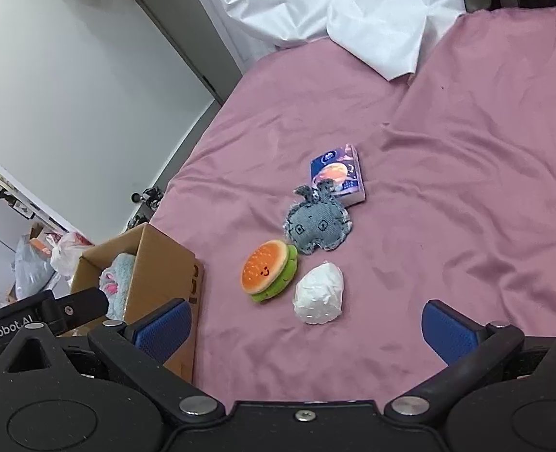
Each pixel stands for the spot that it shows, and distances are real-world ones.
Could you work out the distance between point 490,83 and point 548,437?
38.7cm

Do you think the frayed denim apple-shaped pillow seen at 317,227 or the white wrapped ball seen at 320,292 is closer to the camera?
the white wrapped ball

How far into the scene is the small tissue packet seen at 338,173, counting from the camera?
34.9cm

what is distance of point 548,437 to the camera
3.8cm

